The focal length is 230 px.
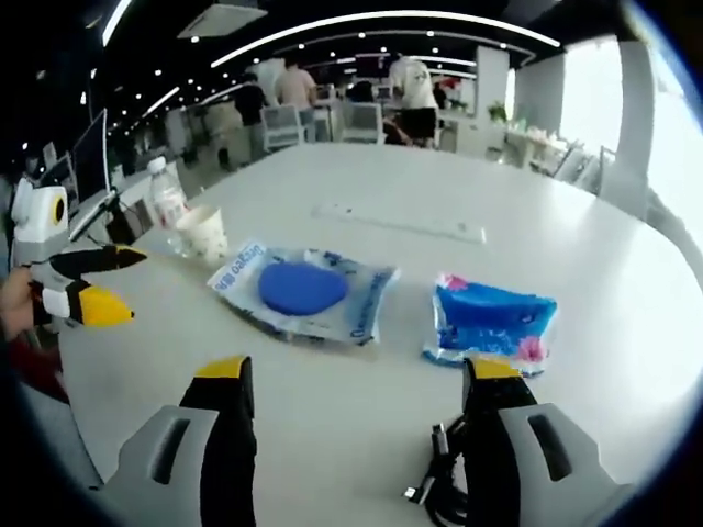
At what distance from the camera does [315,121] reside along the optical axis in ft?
9.951

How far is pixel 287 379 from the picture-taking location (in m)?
0.178

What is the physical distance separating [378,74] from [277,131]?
146.5 cm

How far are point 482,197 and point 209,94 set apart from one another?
521.2 cm

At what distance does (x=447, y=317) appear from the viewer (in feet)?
0.662

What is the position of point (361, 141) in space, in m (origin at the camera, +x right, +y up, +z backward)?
(0.056, 1.190, -2.137)

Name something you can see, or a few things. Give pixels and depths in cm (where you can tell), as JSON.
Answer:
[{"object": "black cable", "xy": [446, 483]}, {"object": "blue snack pack", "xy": [489, 321], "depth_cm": 19.2}]

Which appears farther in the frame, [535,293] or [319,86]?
[319,86]

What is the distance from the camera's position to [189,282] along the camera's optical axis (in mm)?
275

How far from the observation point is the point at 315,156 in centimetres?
74.4

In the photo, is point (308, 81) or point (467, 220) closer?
point (467, 220)

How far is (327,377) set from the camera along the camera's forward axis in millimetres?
180

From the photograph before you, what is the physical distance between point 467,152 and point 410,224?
8.856 feet

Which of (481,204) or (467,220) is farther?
(481,204)

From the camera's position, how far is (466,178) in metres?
0.539

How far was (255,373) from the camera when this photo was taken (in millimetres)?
180

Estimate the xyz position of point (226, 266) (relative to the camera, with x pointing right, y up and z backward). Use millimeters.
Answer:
(-167, -9, -268)

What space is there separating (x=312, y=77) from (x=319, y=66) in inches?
9.84
